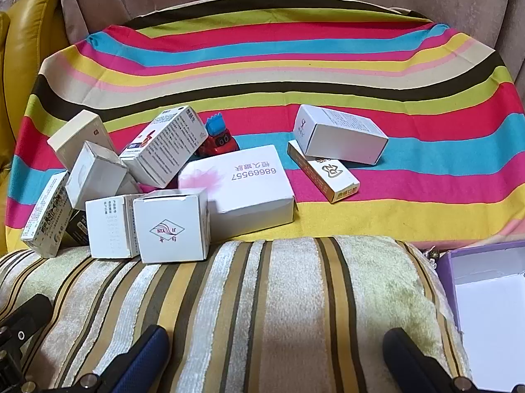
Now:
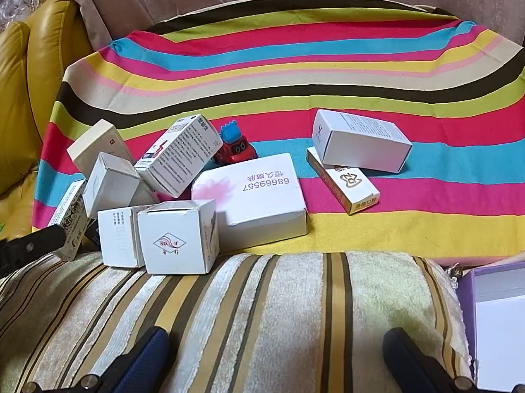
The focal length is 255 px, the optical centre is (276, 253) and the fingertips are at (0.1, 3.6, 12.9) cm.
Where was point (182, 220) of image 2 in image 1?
[180, 206]
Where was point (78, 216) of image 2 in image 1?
[60, 210]
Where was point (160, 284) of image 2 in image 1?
[157, 272]
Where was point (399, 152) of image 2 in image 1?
[377, 145]
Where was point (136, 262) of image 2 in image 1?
[129, 252]
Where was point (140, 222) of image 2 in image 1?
[135, 209]
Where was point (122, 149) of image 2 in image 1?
[105, 141]
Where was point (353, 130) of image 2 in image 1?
[335, 124]
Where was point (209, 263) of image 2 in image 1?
[206, 250]
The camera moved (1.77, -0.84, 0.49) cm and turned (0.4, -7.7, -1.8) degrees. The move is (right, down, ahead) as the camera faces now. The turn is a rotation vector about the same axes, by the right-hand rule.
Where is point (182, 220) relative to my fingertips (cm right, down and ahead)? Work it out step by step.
In image 1: (180, 206)
Lens distortion: small
With the camera's turn undone = (180, 206) rotated by (-0.4, 7.7, 1.8) degrees = (219, 207)
Shift in x = 219 − 182 = 37 px
Pixels from centre = 219 − 276 = -57 px
Depth = (focal length × move right − pixels from centre × move ahead) ÷ shift = (255 × 1.77 − (-57) × 0.49) ÷ 37 = (451.35 − (-27.93)) ÷ 37 = 479.28 ÷ 37 = 13.0 cm
Right of the camera ≈ -5.1 cm
Down from the camera ≈ -1.7 cm
Offset = (right, down, depth) − fingertips = (-5.1, -1.7, 13.0) − (0.1, 3.6, 12.9) = (-5.2, -5.3, 0.1) cm
Between the fingers? no
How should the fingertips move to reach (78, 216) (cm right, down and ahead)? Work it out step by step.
In image 1: (60, 210)
Lens distortion: too large to triangulate
Estimated depth ≈ 17.7 cm
Right of the camera ≈ -17.9 cm
Down from the camera ≈ -3.4 cm
Offset = (right, down, depth) − fingertips = (-17.9, -3.4, 17.7) − (0.1, 3.6, 12.9) = (-18.0, -7.0, 4.8) cm
Between the fingers? no
